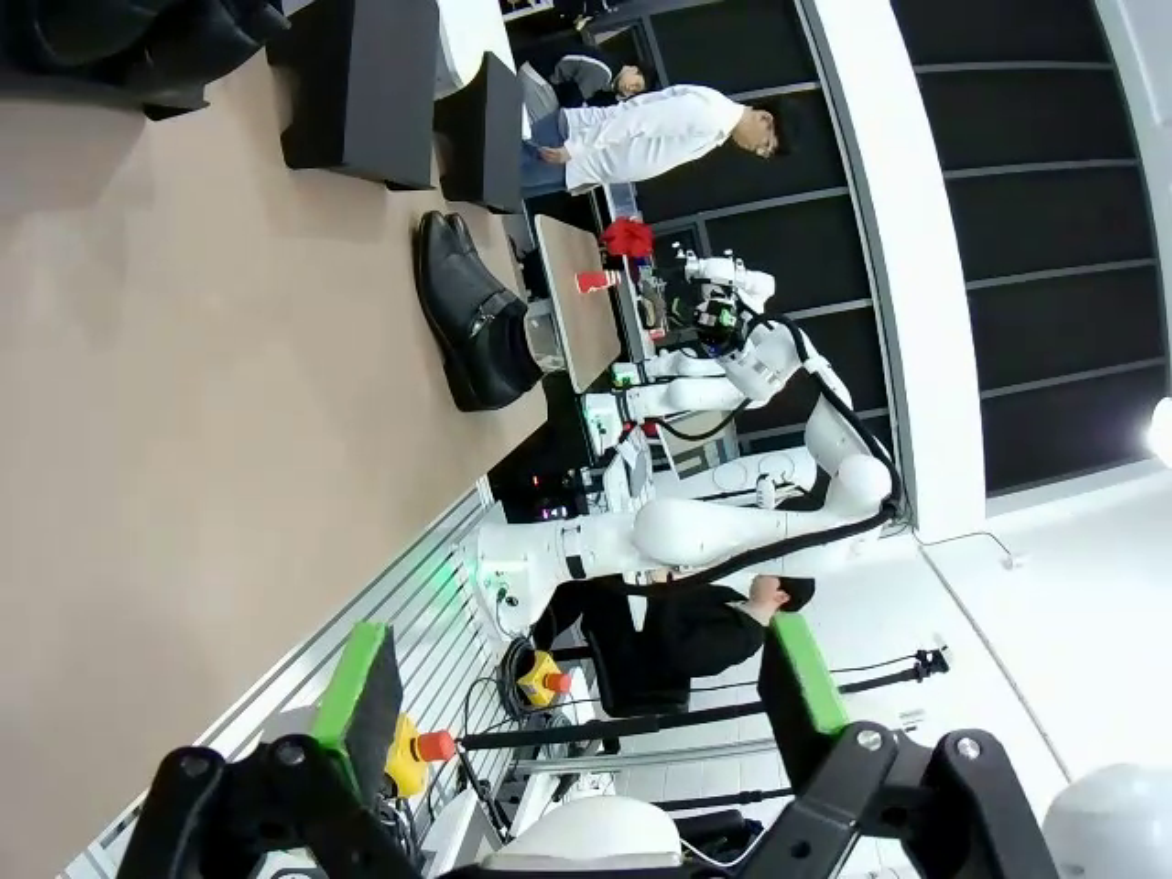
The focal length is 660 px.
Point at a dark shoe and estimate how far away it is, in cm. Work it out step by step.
Pixel: (462, 297)
Edges: (441, 214), (507, 403)
Apparent span = sqrt((507 - 441)^2 + (403 - 214)^2) = 200 px
True span: about 26.3 cm
Depth = focal length * true span / apparent span = 660 * 26.3 / 200 = 86.8 cm
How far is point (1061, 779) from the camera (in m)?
2.01
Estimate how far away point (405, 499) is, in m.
0.68
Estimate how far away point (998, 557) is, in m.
3.56
